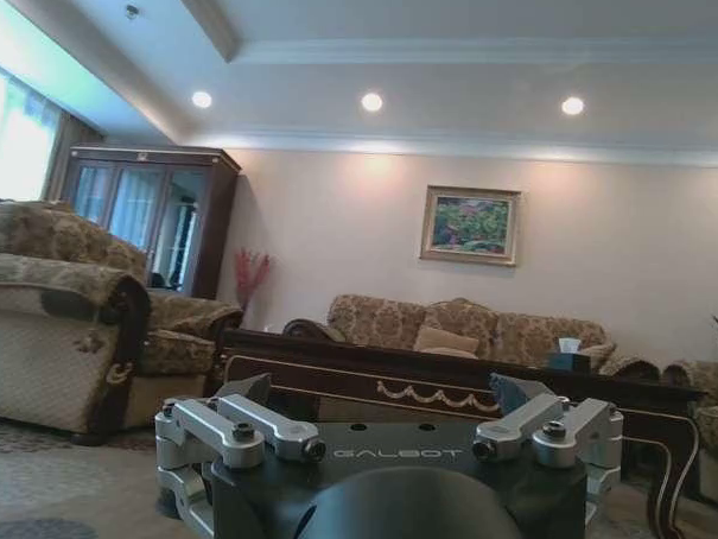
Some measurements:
1. Tell me if the point at (x=286, y=234) is farther away than the point at (x=359, y=89). (yes/no)
Yes
2. What's the distance to the point at (x=147, y=178) from the camera position, in metres?
From where the picture was taken, the point at (x=147, y=178) is about 4.19 meters away.
3. For my depth test, please say which of the point at (x=367, y=291) and the point at (x=450, y=42) is the farther object.
Of the point at (x=367, y=291) and the point at (x=450, y=42), the camera is farther from the point at (x=367, y=291).
4. Looking at this photo, is the point at (x=96, y=36) or the point at (x=159, y=270) farther from where the picture was taken?
In terms of distance to the camera, between the point at (x=96, y=36) and the point at (x=159, y=270) the larger belongs to the point at (x=159, y=270).
